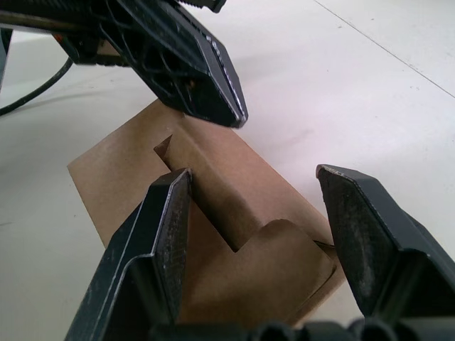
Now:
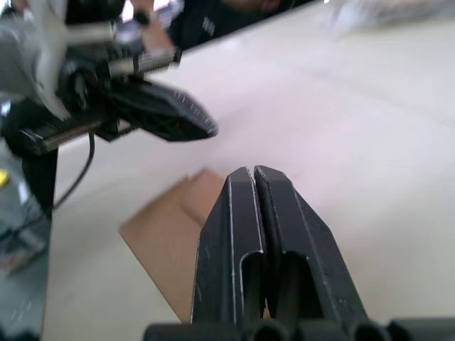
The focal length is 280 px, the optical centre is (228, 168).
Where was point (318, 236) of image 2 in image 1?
on the gripper
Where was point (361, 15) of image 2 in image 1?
out of view
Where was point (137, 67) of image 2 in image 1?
out of view
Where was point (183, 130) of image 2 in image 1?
moved
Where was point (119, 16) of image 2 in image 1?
out of view
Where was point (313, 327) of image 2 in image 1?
on the gripper
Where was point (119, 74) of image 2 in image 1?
out of view
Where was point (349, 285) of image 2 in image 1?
on the gripper
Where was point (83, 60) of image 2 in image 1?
out of view
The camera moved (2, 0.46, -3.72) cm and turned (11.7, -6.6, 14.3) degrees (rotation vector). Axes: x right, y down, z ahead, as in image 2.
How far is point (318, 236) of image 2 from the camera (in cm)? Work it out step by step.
In image 1: it moves with the camera, so can't triangulate
Estimated depth ~ 6.4 cm
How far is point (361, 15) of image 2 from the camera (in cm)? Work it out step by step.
In image 1: out of view, so can't triangulate
Estimated depth ~ 42.1 cm
